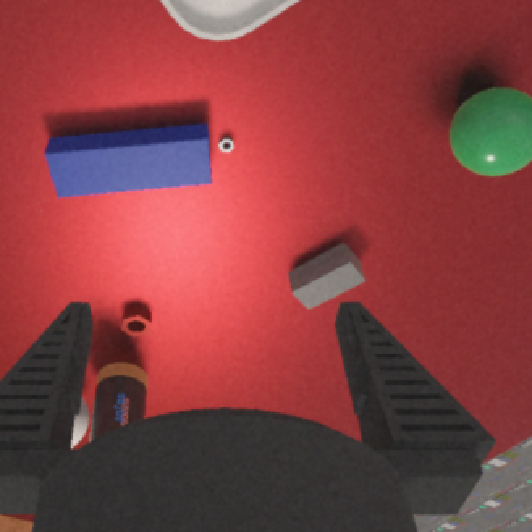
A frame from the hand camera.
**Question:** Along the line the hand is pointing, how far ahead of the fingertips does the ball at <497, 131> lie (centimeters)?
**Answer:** 22.2 cm

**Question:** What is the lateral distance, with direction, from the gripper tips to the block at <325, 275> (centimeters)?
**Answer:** 10.3 cm to the right

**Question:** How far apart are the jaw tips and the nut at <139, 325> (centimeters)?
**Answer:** 40.6 cm

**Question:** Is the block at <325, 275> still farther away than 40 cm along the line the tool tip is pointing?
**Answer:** no

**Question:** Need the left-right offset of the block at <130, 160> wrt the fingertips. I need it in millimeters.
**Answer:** 49 mm to the left

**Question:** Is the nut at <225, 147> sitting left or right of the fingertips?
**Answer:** right

